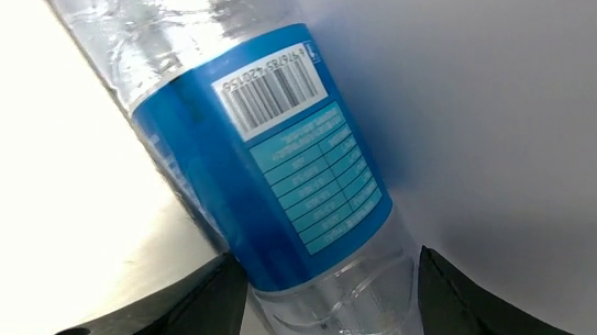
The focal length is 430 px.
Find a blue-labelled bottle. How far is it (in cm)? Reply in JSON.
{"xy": [187, 25], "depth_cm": 10.6}
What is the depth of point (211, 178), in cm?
11.2
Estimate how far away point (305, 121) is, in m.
0.112
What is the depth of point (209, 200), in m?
0.116
